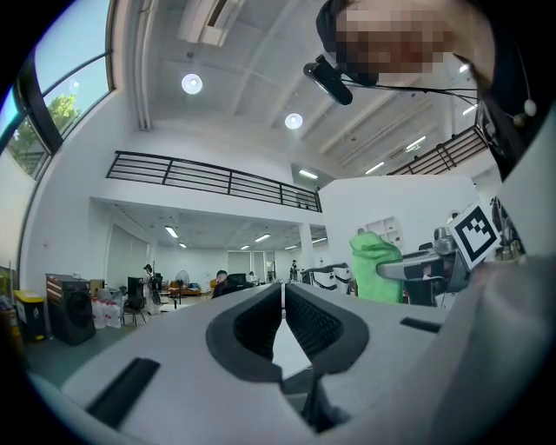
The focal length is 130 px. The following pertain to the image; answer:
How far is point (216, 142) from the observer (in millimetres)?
3181

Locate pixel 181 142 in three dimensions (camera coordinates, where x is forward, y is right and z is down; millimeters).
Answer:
(2629, -2583, -2055)

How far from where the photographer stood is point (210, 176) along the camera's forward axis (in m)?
2.837

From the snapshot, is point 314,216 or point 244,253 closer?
point 314,216

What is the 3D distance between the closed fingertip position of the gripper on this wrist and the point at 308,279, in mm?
2823

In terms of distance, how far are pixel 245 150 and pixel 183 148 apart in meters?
1.743

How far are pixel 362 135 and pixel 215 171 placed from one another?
5799mm

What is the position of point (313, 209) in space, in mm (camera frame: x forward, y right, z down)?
(4535, 1178, -408)

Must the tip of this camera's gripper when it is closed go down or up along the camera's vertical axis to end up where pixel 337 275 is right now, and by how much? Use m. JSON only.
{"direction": "down", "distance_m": 1.264}

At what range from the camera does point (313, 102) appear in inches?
136.19

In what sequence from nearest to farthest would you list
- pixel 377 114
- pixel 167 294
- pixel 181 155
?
1. pixel 181 155
2. pixel 377 114
3. pixel 167 294

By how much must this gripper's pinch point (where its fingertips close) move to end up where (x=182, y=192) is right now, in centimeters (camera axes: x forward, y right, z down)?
(212.5, -197.2, -61.6)

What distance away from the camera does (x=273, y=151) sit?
4.203 metres

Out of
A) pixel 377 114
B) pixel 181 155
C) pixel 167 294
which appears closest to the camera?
pixel 181 155

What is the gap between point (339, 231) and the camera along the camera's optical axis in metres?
3.472

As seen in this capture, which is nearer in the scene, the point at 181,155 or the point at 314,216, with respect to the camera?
the point at 181,155

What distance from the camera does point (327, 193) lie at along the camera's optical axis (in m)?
4.036

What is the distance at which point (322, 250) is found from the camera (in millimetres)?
5958

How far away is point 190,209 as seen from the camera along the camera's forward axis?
7.413ft

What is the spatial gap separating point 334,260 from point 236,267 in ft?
15.784

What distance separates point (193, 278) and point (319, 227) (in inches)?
235.07

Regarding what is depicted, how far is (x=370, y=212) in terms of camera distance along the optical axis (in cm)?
273.3

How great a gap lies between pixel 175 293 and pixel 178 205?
5.048 m

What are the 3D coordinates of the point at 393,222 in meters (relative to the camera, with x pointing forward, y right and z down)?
(2.267, 2.402, 0.052)

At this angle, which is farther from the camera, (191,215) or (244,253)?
(244,253)

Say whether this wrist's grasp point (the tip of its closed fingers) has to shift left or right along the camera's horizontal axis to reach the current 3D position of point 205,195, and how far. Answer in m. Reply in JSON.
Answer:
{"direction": "left", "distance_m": 1.549}

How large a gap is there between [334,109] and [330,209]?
3.666 meters
